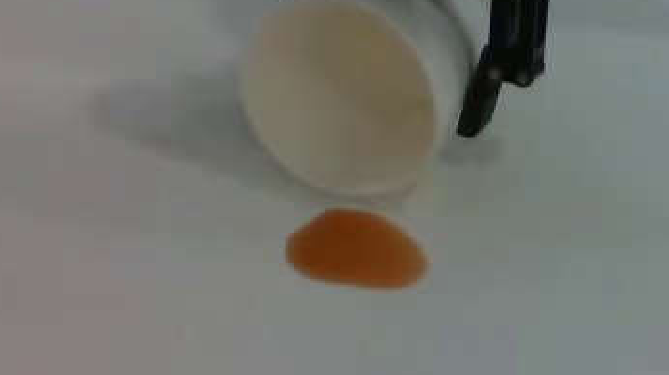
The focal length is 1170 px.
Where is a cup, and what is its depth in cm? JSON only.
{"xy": [346, 95], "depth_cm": 39.8}
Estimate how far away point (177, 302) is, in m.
0.345
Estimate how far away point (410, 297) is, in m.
0.362
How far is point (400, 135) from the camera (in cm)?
40.0
